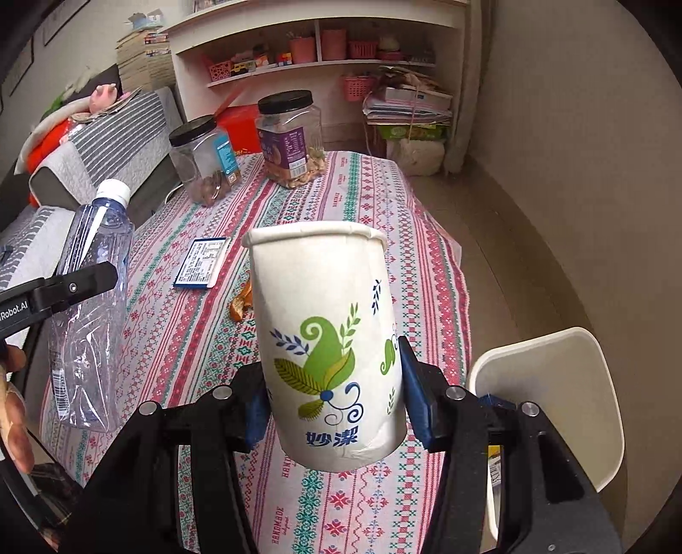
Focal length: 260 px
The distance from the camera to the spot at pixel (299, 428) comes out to 80 mm.
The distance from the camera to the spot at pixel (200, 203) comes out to 459 mm.
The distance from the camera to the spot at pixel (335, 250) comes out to 80 mm.
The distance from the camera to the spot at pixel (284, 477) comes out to 179 mm.
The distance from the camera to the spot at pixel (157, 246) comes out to 392 mm.
